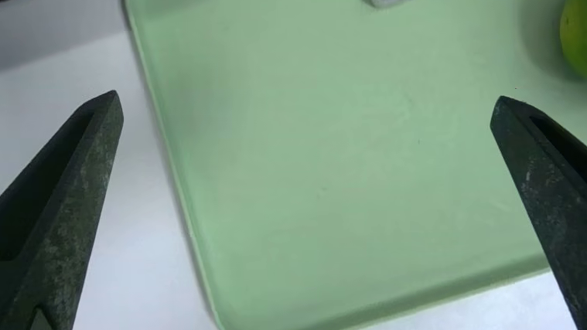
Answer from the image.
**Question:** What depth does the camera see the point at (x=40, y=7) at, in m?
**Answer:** About 0.324 m.

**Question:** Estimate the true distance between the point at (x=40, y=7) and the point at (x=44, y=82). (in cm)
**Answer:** About 5.3 cm.

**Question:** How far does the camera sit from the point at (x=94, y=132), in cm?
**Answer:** About 9.9 cm.

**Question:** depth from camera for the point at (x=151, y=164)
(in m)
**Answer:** About 0.325 m.

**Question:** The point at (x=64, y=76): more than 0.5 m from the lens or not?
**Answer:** No.

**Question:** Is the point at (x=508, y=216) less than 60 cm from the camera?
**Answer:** Yes.

